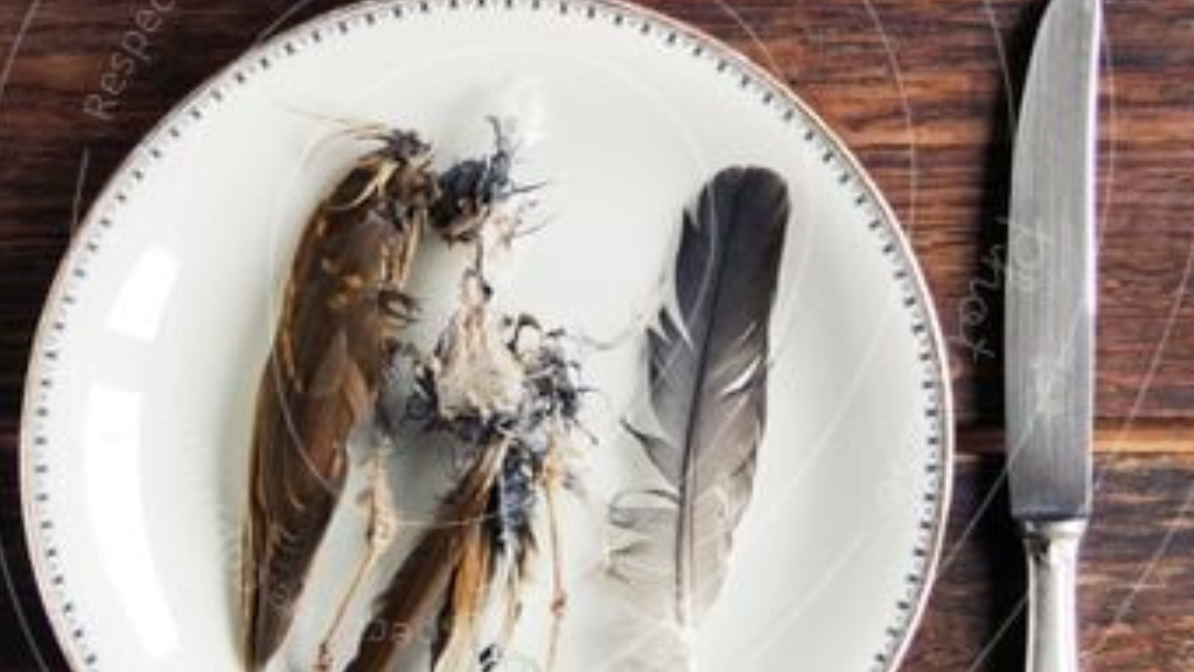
please estimate depth for the silver knife at pixel column 1048, row 477
Answer in a sentence. The estimated depth of the silver knife at pixel column 1048, row 477 from the camera is 37.5 inches.
Camera distance of the point at column 117, row 428? Answer in a sentence. The camera is separated from the point at column 117, row 428 by 37.4 inches.
Work out how far the silver knife at pixel column 1048, row 477 is from the white plate at pixel column 586, row 274. Answer in a sentence. The actual distance between the silver knife at pixel column 1048, row 477 and the white plate at pixel column 586, row 274 is close to 4.8 inches.
The point at column 1192, row 516 is how far from the gray and white feather at pixel column 698, row 421? Reply in plain English. Straight-line distance, the gray and white feather at pixel column 698, row 421 to the point at column 1192, row 516: 5.0 inches.
camera to the white plate at pixel column 586, row 274 distance pls
Answer in a sentence. The camera is separated from the white plate at pixel column 586, row 274 by 37.7 inches.
What's the depth of the gray and white feather at pixel column 698, row 421 in this frame? Answer in a sentence. From the look of it, the gray and white feather at pixel column 698, row 421 is 37.4 inches from the camera.
Camera distance of the point at column 1192, row 516? Answer in a sentence. Seen from the camera, the point at column 1192, row 516 lies at a depth of 38.2 inches.
